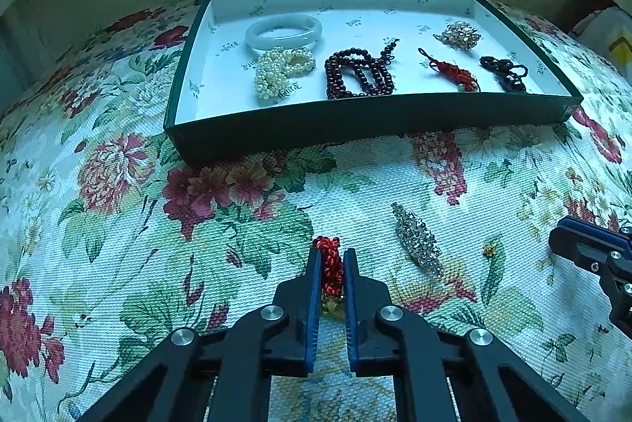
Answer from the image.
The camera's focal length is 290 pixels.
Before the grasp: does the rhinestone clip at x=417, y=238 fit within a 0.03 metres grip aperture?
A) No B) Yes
B)
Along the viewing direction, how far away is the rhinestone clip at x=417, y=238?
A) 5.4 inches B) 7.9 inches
A)
